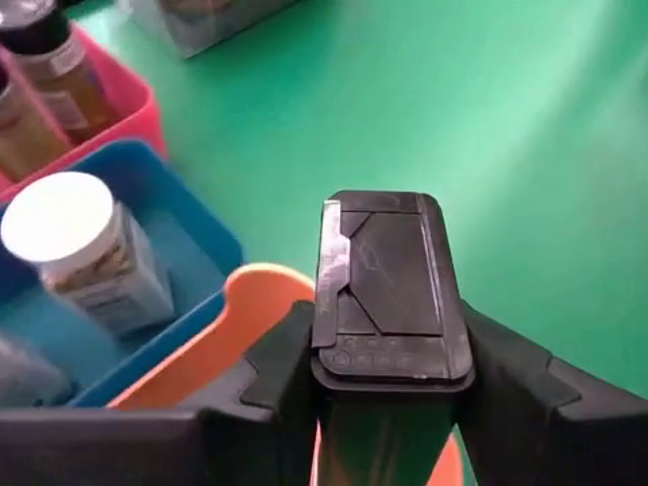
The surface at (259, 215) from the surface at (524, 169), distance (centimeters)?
I get 21.3 cm.
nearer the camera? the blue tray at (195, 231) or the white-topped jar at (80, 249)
The white-topped jar is in front.
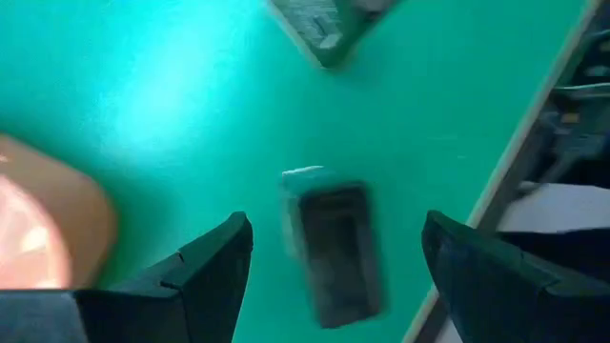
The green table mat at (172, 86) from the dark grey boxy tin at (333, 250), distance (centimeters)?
I get 13.7 cm.
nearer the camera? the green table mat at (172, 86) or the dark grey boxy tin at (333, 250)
The dark grey boxy tin is in front.
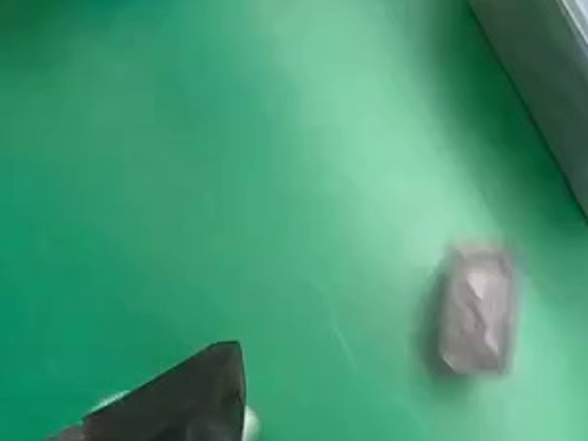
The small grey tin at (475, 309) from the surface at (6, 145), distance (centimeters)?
I get 30.2 cm.
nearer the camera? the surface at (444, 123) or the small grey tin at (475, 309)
The small grey tin at (475, 309) is in front.
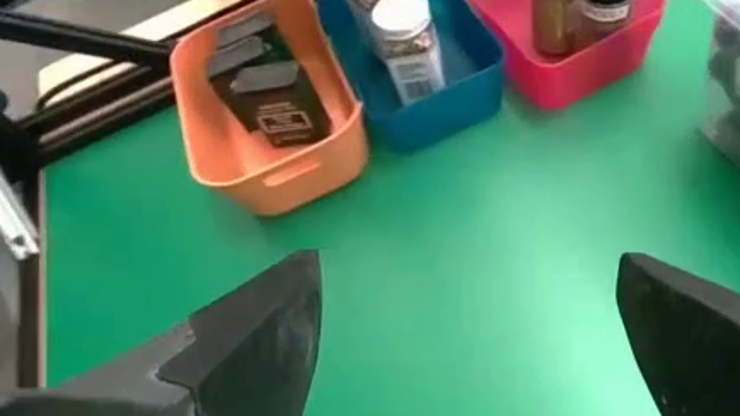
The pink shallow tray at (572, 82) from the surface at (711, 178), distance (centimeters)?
I get 13.4 cm.
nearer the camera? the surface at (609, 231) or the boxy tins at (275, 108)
The surface at (609, 231) is in front.
